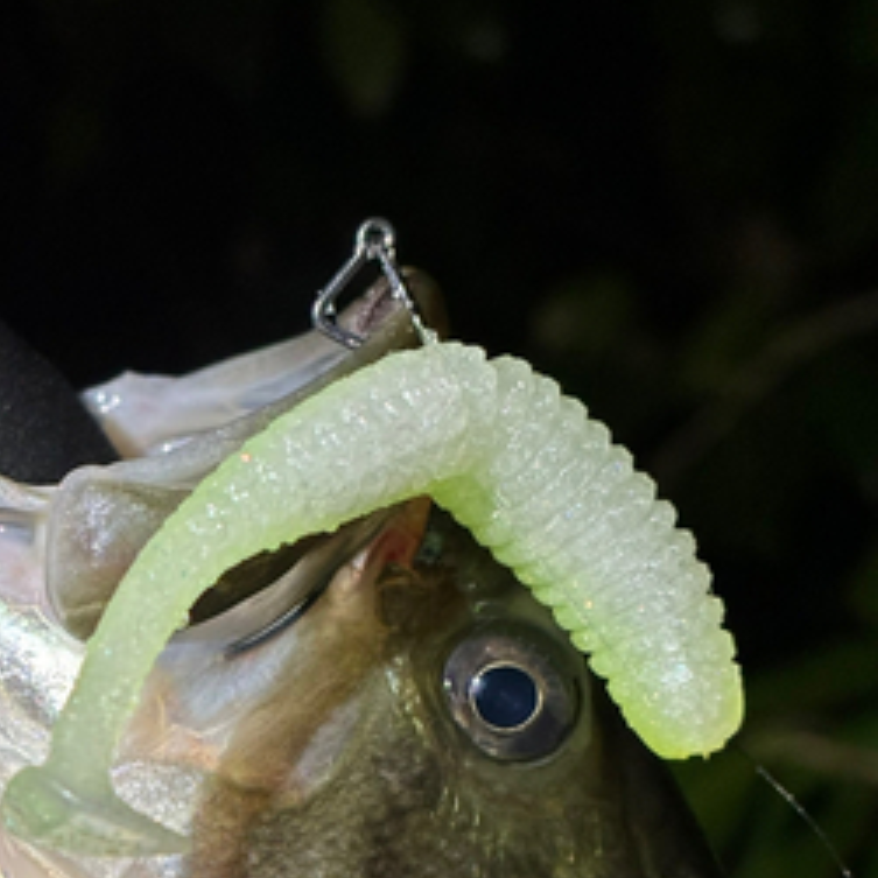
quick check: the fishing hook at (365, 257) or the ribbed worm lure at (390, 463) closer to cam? the ribbed worm lure
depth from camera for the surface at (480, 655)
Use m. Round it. roughly 0.28 metres
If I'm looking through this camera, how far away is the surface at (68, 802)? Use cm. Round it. roughly 24 centimetres
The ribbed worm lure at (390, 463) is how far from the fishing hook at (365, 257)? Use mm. roughly 49 millimetres
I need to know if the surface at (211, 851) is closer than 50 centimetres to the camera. yes
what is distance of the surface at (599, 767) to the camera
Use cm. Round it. roughly 29 centimetres
